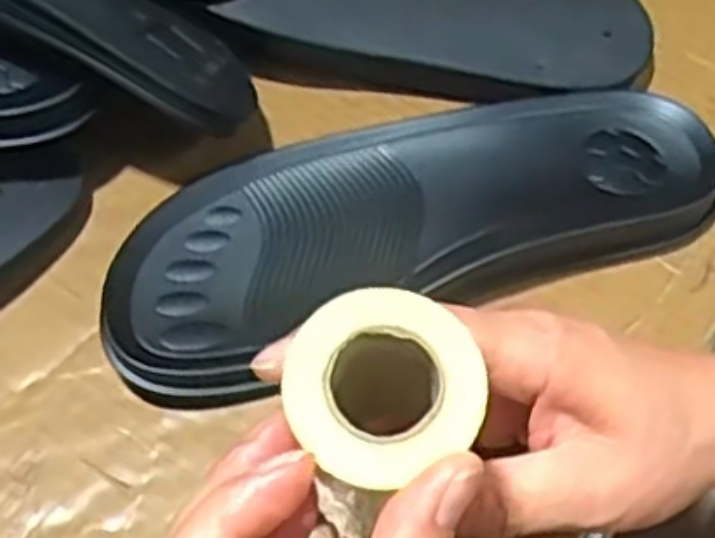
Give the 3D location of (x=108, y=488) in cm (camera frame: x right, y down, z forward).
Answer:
(-8.5, 7.4, 34.9)

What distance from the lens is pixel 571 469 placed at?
0.985 ft

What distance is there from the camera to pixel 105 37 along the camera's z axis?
1.220 feet

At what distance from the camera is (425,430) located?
0.762 ft

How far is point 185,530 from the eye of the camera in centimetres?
22.2

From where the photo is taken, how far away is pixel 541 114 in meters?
0.422

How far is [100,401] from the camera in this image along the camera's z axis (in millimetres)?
369

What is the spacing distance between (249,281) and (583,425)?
139 millimetres

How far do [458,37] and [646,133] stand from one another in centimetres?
8.8

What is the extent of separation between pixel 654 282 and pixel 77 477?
22.6 cm

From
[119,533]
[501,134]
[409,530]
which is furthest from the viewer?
[501,134]

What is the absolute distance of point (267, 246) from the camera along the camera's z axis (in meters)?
0.393

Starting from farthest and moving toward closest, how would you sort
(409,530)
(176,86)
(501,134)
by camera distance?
(501,134)
(176,86)
(409,530)

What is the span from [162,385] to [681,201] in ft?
0.675

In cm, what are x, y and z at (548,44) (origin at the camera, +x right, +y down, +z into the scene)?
(8.2, -9.7, 43.7)

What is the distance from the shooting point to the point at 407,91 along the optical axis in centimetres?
44.8

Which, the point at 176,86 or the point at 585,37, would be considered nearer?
the point at 176,86

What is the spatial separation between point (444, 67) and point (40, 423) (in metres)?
0.218

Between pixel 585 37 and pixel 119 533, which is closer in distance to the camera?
pixel 119 533

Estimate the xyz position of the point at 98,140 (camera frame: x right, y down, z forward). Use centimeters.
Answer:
(-10.8, -5.4, 42.3)

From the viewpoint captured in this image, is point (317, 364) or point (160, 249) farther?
point (160, 249)

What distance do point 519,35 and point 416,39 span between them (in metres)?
0.045

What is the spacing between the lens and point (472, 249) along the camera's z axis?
386 mm
